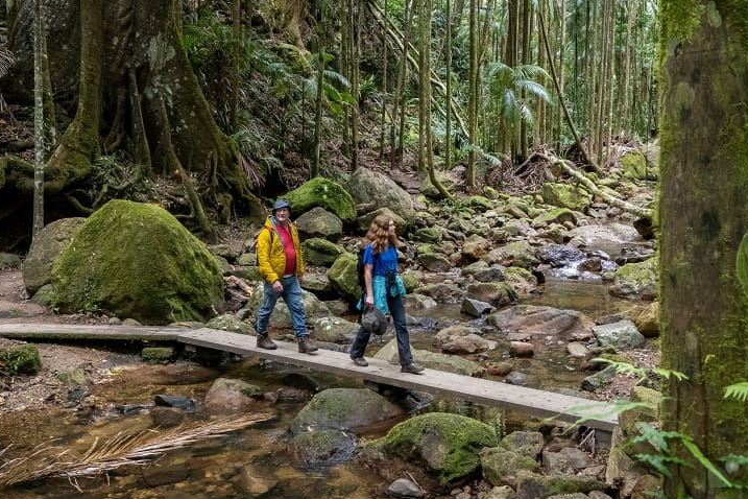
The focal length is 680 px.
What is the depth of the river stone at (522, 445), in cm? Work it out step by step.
Opposite edges: (501, 439), (541, 453)
Actual size ≈ 35.2 cm
Size in pixels = √((541 − 501)² + (453 − 439)²) = 42 px
Distance from the camera = focal length × actual size ÷ size in pixels = 680 × 35.2 ÷ 42 = 569.9 cm
